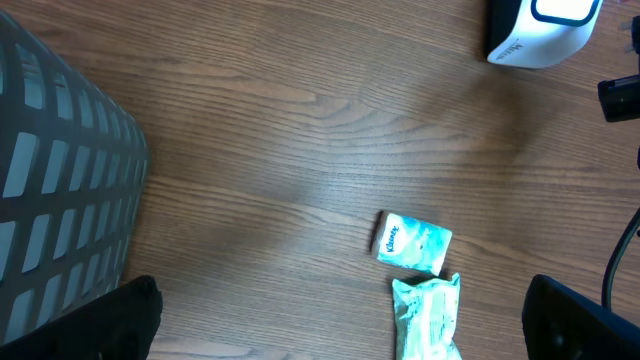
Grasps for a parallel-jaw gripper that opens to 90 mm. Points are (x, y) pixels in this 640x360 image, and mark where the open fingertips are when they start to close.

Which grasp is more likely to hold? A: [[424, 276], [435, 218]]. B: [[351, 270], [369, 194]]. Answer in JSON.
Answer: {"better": "A", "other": "misses"}

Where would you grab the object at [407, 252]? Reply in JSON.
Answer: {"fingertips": [[397, 272], [415, 209]]}

